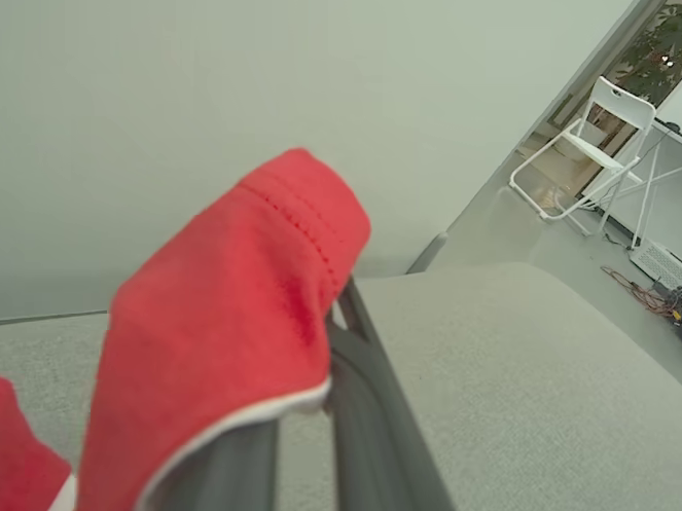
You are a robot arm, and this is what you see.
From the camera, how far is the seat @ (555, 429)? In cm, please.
51.6 cm from the camera.
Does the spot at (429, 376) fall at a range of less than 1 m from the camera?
yes
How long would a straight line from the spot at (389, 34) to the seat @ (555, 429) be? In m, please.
The distance is about 0.476 m.
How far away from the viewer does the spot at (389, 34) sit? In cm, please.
62.2 cm.
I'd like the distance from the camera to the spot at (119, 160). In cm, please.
I'd estimate 51.9 cm.
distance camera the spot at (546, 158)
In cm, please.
It's 338.2 cm away.
